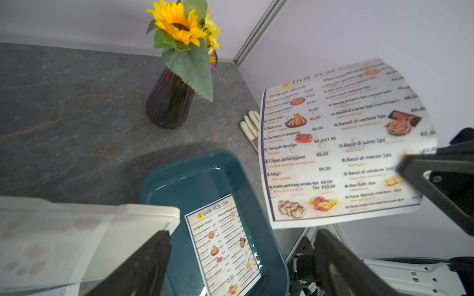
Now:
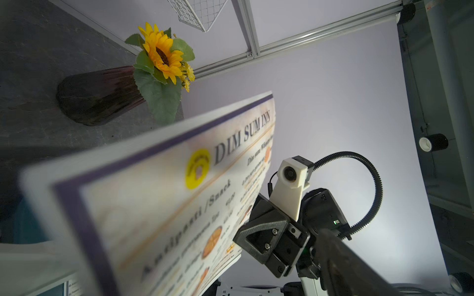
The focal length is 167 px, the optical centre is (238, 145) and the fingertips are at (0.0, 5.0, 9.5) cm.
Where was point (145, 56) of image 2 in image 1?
[162, 33]
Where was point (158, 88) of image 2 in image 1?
[187, 59]
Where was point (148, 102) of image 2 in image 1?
[182, 76]
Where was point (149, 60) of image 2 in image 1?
[167, 36]
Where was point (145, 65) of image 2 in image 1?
[163, 42]
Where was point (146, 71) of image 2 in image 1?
[170, 48]
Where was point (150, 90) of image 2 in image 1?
[180, 65]
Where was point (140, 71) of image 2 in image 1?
[166, 51]
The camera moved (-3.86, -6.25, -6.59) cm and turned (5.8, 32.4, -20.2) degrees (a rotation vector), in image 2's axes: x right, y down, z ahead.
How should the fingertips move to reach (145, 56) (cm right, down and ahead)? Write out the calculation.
Same point in image 1: (162, 33)
Lens distortion: small
Corrected for the turn = (162, 33) rotated by (-5.8, -32.4, 20.2) degrees = (80, -34)
Shift in y = -34 − 56 = -90 px
Pixels from centre = -34 − 145 = -179 px
Depth = (focal length × move down − pixels from centre × move ahead) / shift = (167 × (-6.25) − (-179) × (-6.59)) / (-90) = (-1043.75 − 1179.61) / (-90) = -2223.36 / (-90) = 24.7 cm
Right of the camera ≈ -13.9 cm
Down from the camera ≈ -12.5 cm
From the fingertips = (right, down, depth) − fingertips = (-13.9, -12.5, 24.7) − (0.0, 5.0, 9.5) = (-13.9, -17.5, 15.2) cm
Between the fingers? no
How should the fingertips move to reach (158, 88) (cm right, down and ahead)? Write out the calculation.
Same point in image 1: (187, 59)
Lens distortion: small
Corrected for the turn = (187, 59) rotated by (-5.8, -32.4, 20.2) degrees = (104, 19)
Shift in y = 19 − 88 = -69 px
Pixels from centre = 19 − 145 = -126 px
Depth = (focal length × move down − pixels from centre × move ahead) / shift = (167 × (-6.25) − (-126) × (-6.59)) / (-69) = (-1043.75 − 830.34) / (-69) = -1874.09 / (-69) = 27.2 cm
Right of the camera ≈ -13.1 cm
Down from the camera ≈ -8.8 cm
From the fingertips = (right, down, depth) − fingertips = (-13.1, -8.8, 27.2) − (0.0, 5.0, 9.5) = (-13.1, -13.8, 17.7) cm
Between the fingers? no
